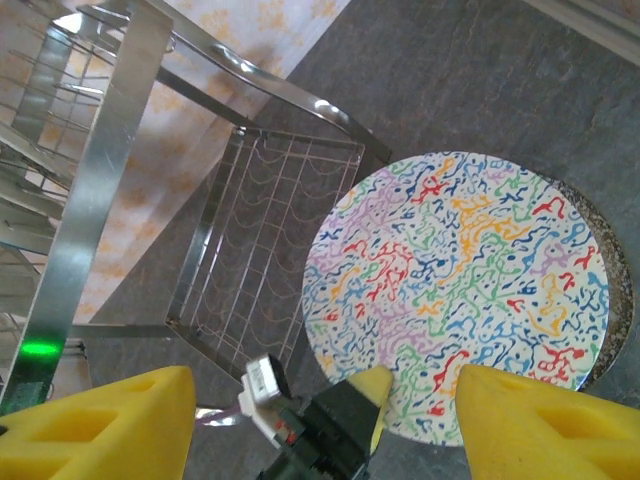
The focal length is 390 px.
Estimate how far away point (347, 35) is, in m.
0.651
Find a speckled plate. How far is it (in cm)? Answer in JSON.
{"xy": [454, 260], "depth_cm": 33.8}
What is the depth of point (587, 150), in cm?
41.7
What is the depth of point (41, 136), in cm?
47.8
